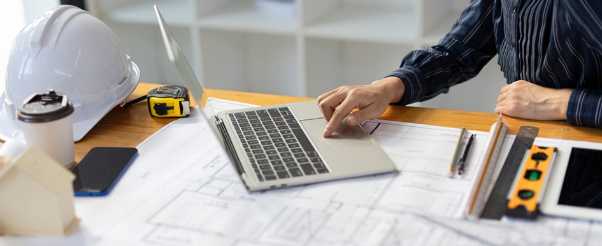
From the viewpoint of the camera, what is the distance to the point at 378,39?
7.20ft

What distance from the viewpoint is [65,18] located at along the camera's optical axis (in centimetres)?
120

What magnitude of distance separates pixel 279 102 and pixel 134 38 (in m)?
1.69

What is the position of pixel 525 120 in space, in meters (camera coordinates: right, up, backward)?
(0.43, 0.01, -1.19)

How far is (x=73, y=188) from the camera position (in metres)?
0.97

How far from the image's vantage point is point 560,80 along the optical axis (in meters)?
1.25

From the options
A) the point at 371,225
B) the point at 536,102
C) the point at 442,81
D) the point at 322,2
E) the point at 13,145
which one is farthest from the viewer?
the point at 322,2

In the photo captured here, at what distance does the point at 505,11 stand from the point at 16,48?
0.99 metres

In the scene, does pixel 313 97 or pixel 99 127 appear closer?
pixel 99 127

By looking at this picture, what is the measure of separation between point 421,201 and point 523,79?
1.87ft

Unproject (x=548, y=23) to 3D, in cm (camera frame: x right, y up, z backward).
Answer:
(49, 20, -123)

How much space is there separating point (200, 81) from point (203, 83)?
2 centimetres

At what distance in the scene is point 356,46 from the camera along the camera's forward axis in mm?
2611

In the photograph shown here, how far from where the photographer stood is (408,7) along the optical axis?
7.93 ft

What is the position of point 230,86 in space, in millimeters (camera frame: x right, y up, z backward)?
(-313, 161, -2795)

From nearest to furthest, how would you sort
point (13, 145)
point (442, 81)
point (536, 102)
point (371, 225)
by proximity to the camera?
point (371, 225) < point (13, 145) < point (536, 102) < point (442, 81)

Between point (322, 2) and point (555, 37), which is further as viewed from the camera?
point (322, 2)

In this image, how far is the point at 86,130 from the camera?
1189mm

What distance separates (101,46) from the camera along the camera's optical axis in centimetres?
122

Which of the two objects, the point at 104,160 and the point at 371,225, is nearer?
the point at 371,225

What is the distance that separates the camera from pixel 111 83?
125cm

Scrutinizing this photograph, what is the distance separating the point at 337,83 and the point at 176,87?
4.66 feet

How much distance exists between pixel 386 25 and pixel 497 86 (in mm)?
522
